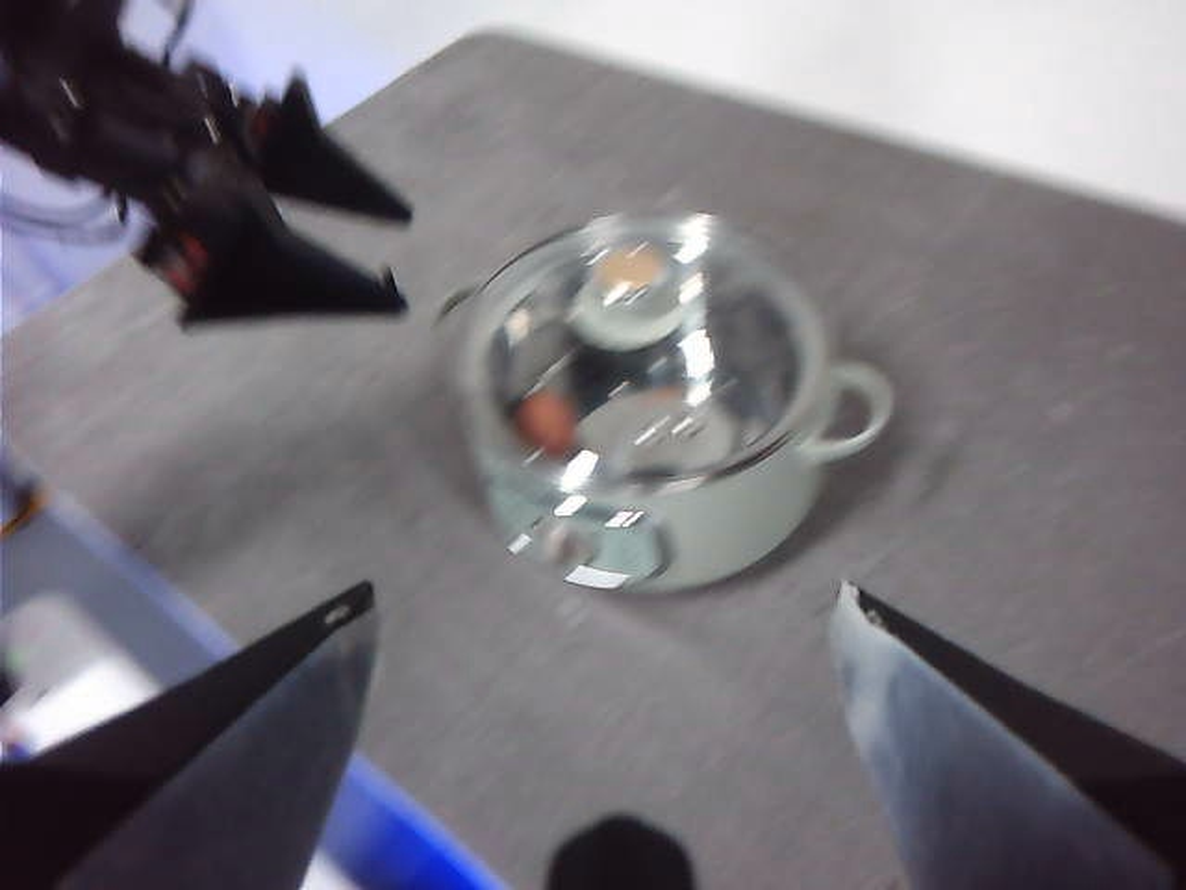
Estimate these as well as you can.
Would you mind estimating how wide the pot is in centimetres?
That'd be about 23.8 cm.
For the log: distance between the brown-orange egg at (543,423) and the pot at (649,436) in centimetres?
approx 7.9 cm
